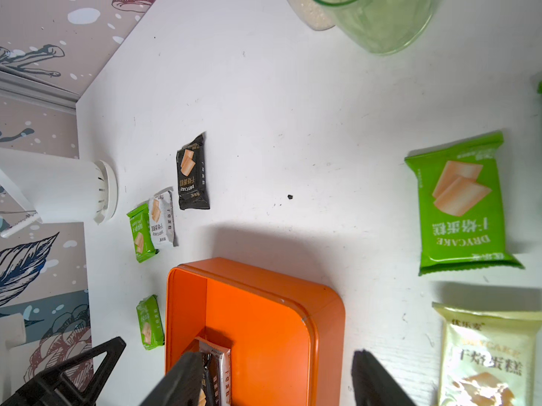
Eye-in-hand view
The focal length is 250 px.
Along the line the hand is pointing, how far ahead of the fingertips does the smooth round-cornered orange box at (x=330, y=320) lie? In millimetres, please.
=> 79
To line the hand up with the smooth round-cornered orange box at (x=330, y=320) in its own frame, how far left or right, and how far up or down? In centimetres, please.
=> right 4.4 and down 6.3
